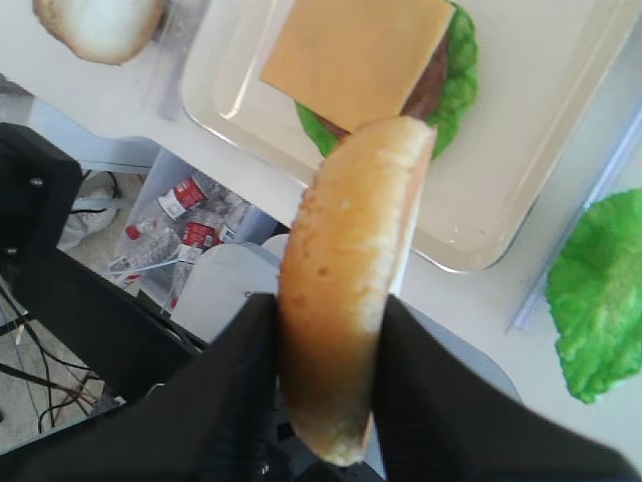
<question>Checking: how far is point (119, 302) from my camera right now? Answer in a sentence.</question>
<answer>The estimated depth of point (119, 302) from the camera is 465 millimeters.</answer>
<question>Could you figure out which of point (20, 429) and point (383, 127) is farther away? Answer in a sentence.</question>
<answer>Between point (383, 127) and point (20, 429), the one that lies farther from the camera is point (20, 429).</answer>
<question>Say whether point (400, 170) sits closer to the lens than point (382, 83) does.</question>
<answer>yes</answer>
